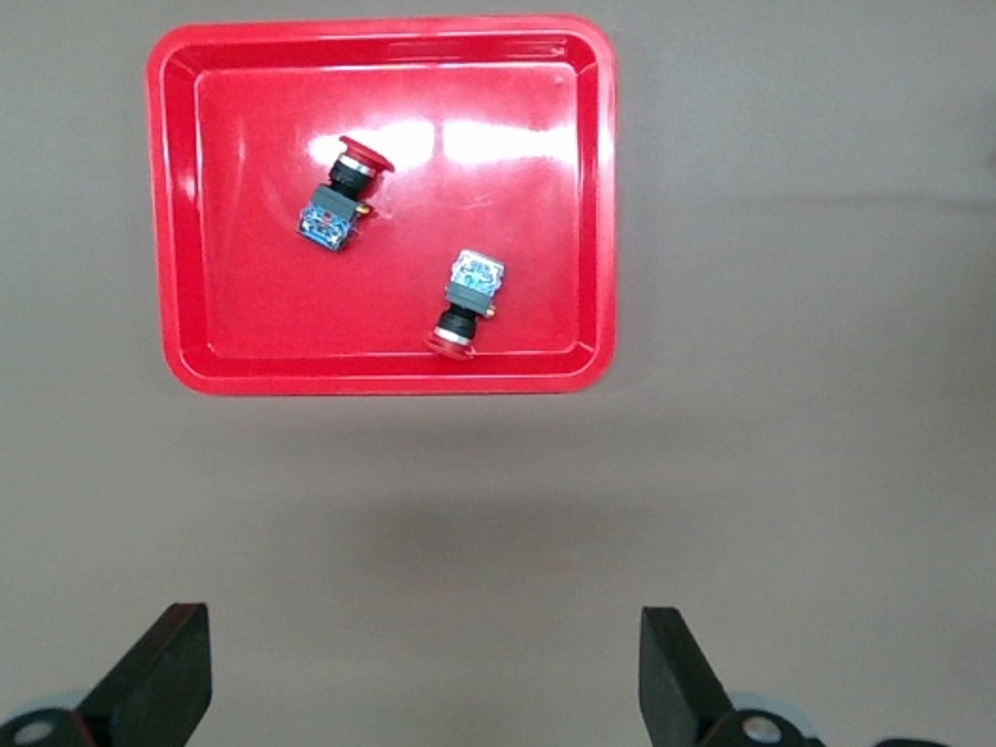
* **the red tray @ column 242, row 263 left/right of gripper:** Left.
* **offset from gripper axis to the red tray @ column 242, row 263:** Left: 6.6 inches and up: 3.6 inches.
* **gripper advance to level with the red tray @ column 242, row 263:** 15.9 inches.
